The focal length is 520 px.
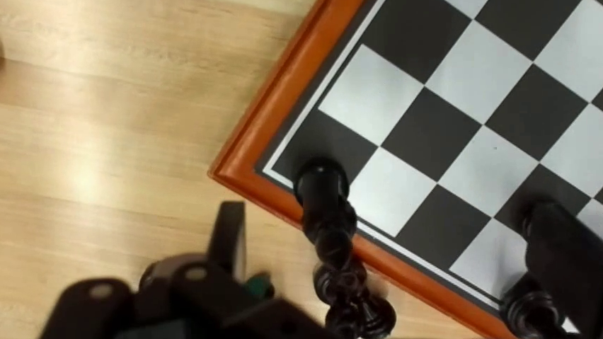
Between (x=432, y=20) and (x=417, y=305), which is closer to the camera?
(x=432, y=20)

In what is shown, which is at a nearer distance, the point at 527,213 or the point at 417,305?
the point at 527,213

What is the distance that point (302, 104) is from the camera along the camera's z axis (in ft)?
0.89

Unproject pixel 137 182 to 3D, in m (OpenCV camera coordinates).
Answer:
(-0.098, 0.008, 0.310)

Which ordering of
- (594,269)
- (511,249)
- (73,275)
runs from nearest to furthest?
(594,269) < (511,249) < (73,275)

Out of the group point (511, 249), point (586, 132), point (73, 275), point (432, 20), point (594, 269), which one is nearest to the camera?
point (594, 269)

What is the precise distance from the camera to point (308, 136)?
0.28 meters

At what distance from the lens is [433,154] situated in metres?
0.28

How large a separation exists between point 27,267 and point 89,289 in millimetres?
266

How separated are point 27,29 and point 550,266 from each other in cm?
27.5

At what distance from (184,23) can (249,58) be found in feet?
0.13

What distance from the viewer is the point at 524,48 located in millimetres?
265

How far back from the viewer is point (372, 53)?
264 millimetres

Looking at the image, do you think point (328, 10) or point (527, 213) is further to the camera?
point (527, 213)

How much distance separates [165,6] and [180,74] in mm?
37

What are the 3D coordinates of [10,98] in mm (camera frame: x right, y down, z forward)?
(-164, -41, 291)

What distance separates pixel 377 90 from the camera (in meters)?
0.27

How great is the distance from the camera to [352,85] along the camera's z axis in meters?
0.27

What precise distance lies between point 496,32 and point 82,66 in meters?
0.22

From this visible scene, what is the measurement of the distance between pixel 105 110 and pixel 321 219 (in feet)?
0.48

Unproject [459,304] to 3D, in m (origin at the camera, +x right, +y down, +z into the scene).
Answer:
(0.097, 0.083, 0.321)

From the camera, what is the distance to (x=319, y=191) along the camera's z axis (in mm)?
255

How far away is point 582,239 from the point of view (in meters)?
0.14
